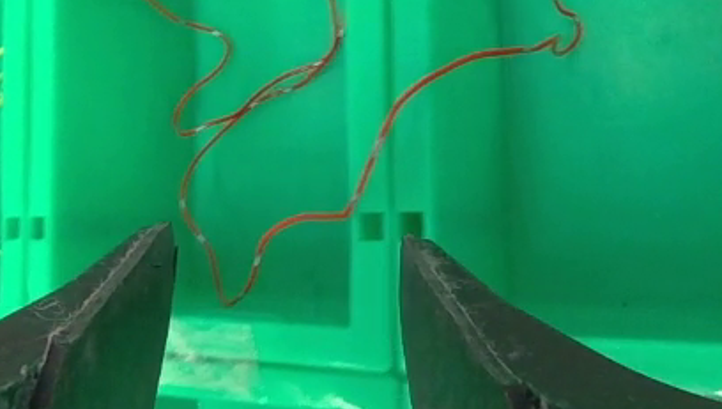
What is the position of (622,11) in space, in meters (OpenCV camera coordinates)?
(0.081, -0.061, 0.244)

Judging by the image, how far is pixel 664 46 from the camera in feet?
0.784

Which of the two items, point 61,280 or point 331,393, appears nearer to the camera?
point 331,393

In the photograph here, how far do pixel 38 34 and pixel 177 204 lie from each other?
0.085 m

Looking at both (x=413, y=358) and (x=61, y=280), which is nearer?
(x=413, y=358)

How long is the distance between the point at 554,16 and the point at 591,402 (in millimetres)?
197

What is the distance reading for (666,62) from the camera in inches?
9.40

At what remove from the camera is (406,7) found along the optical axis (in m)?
0.189

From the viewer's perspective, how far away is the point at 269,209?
0.948 feet

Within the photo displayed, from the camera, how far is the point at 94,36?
24.9cm

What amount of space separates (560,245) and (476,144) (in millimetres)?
50

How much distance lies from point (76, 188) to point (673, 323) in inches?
7.43

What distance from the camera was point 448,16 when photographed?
20.1cm

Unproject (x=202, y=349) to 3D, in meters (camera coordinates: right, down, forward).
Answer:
(-0.043, 0.039, 0.207)

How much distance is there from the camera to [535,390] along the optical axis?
0.257ft

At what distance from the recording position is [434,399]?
0.110 meters

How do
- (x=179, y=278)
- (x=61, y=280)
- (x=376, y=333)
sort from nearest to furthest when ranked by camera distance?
(x=376, y=333)
(x=61, y=280)
(x=179, y=278)

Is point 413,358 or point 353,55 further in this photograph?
point 353,55

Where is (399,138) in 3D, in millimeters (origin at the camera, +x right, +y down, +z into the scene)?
(9, -16, 189)

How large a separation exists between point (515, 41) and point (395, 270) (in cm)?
10.6

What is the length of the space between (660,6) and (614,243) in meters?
0.074

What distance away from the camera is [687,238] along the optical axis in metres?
0.236

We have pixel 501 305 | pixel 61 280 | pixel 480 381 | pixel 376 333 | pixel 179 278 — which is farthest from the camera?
pixel 179 278
